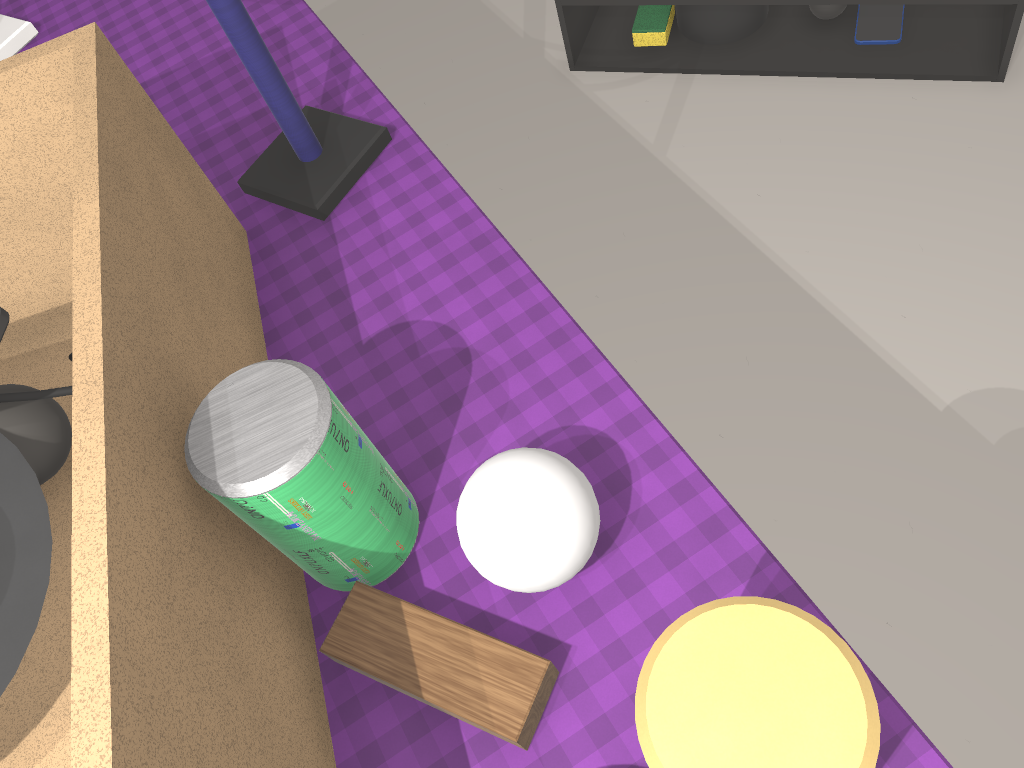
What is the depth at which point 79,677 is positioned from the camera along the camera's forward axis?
0.859 feet

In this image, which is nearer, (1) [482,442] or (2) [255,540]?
(2) [255,540]

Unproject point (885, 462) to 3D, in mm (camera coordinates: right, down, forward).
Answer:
(475, 100, 1108)

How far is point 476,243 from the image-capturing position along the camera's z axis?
55.3 centimetres

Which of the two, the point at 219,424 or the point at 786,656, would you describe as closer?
the point at 786,656

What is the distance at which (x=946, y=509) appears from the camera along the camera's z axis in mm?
1059

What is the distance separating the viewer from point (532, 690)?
375mm

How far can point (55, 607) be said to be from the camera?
0.478 meters

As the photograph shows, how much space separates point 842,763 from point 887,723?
11.9 cm

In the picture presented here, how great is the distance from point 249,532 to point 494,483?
0.394 feet

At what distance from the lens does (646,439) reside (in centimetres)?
45.1

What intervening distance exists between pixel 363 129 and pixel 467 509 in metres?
0.339

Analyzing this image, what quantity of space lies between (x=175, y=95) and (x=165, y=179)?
28.2 centimetres

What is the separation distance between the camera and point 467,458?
470mm

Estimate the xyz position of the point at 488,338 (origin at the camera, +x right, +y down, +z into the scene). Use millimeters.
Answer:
(-14, -27, 510)

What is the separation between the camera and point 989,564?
3.328 feet

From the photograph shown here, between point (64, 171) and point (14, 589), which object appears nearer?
point (14, 589)
